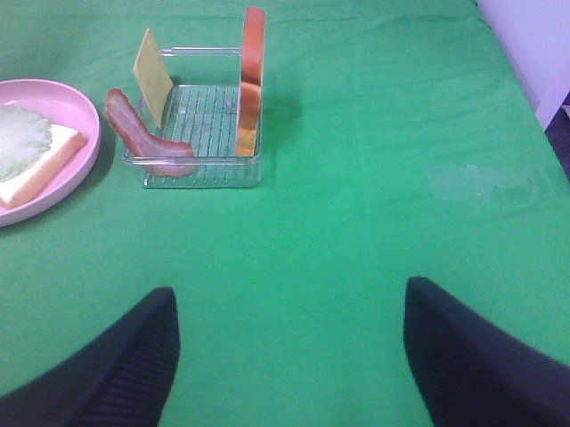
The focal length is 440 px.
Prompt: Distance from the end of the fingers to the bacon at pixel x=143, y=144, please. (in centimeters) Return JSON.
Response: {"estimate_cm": 36.6}

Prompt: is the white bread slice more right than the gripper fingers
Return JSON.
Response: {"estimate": false}

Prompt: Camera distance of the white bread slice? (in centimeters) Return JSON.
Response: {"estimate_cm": 43.4}

